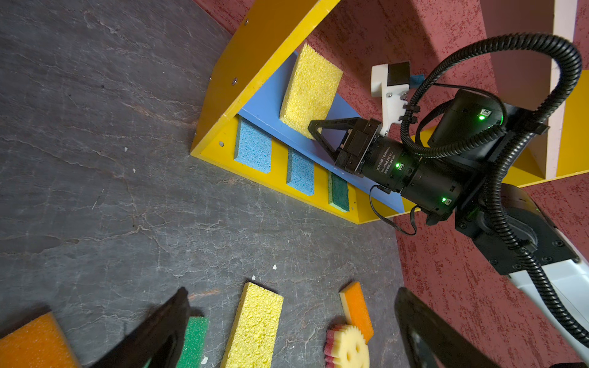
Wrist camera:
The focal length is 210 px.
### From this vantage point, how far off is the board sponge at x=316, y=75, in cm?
Maybe 31.6 centimetres.

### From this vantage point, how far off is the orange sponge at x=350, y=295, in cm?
Maybe 48.7 centimetres.

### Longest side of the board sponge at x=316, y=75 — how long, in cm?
Probably 11.7 centimetres.

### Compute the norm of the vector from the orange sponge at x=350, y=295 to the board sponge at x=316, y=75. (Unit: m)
Approximately 0.448 metres.

